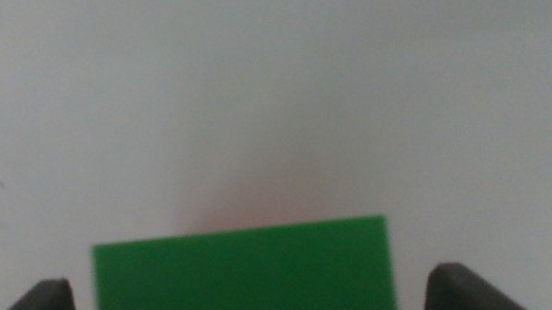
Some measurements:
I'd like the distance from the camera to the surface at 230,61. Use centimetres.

About 21.8 centimetres

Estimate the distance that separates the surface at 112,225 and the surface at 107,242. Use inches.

About 0.2 inches

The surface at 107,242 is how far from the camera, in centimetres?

About 20.8 centimetres

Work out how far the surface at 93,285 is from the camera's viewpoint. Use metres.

About 0.207 metres

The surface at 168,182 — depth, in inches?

About 8.4 inches

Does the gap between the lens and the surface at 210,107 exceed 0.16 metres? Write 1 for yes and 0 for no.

1

